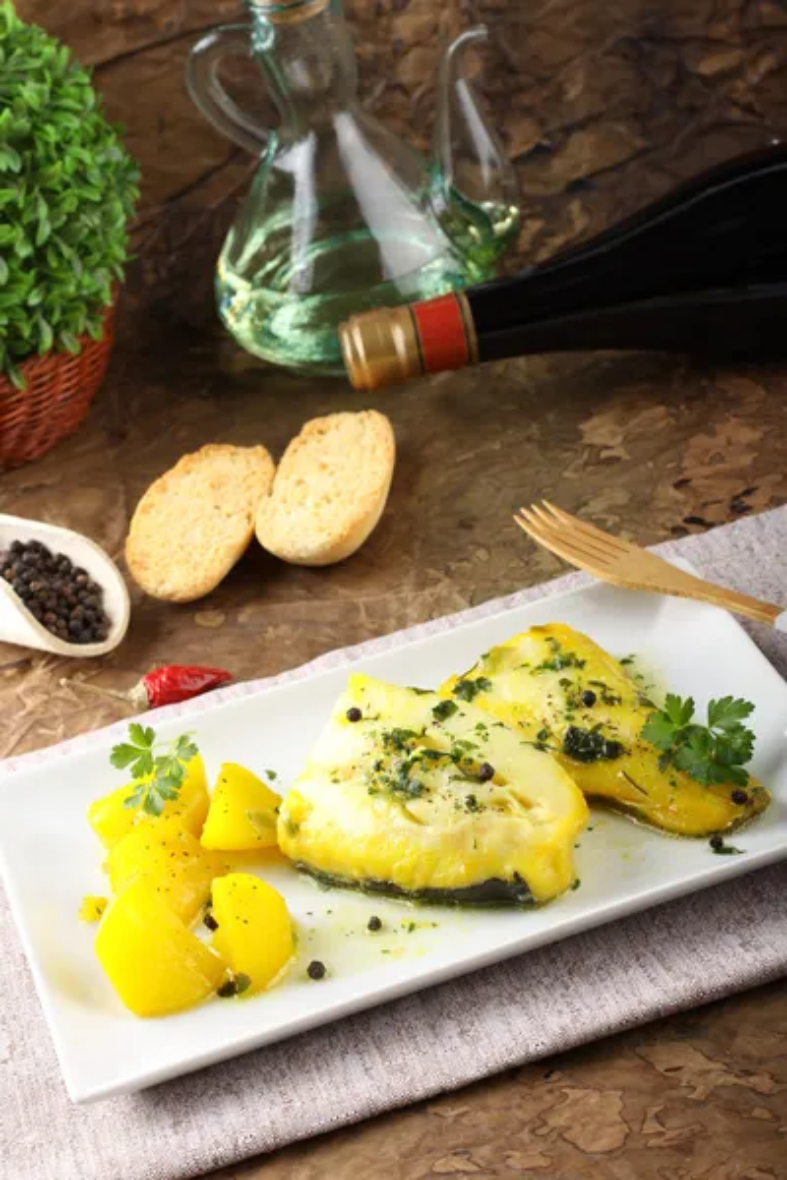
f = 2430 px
> Quick check: width of the parsley sprig seen at (703,742)?
3.4 cm
> What's the straight distance from the sliced baguette round seen at (197,520) over to the parsley sprig seen at (703,742)?
28.5 cm
> What is the longest dimension of the cruet spout?
9.4 cm
> Which is closer to the camera if you compare the cruet spout and the parsley sprig seen at (703,742)?
the parsley sprig
> Give me the width of the cruet spout, please.
3.2 cm
> How much length does the sliced baguette round seen at (197,520) have?
7.1 cm
> How wide is the sliced baguette round seen at (197,520) where the fingers would close on it?
4.5 cm
> How far does the camera sit from the red chili pepper?
88.0 cm
